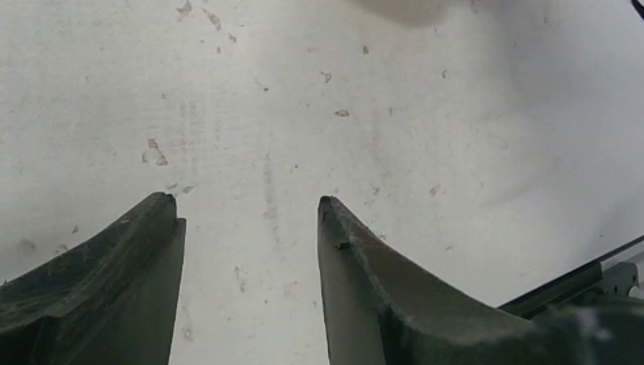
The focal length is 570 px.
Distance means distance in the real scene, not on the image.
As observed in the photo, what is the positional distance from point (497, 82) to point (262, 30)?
0.219m

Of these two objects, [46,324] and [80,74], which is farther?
[80,74]

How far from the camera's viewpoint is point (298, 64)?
1.033ft

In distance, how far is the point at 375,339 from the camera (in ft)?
0.225

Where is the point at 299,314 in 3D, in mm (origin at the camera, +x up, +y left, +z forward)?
(-72, 13, 318)

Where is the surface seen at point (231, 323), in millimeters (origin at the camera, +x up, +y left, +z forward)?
(-71, 46, 289)

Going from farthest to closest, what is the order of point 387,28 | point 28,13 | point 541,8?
point 541,8 > point 387,28 > point 28,13

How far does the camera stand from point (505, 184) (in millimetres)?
450

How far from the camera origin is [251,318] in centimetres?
29.7

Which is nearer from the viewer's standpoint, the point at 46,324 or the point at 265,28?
the point at 46,324

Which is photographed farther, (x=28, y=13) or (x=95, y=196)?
(x=95, y=196)

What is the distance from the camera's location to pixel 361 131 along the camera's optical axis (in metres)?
0.348

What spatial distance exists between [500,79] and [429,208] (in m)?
0.127

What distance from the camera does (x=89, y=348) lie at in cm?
7.4

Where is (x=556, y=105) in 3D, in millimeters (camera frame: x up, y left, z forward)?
(66, -198, 500)

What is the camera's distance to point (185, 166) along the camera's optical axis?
270 millimetres

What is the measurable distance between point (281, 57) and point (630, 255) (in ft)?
1.499

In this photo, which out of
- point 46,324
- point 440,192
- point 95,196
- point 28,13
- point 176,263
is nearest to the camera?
point 46,324

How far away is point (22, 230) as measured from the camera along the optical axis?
0.728 ft

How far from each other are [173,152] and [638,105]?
52.6cm

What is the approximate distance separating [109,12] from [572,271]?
1.462 feet

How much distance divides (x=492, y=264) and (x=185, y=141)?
0.267 metres

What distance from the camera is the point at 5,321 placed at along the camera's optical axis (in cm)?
6.6
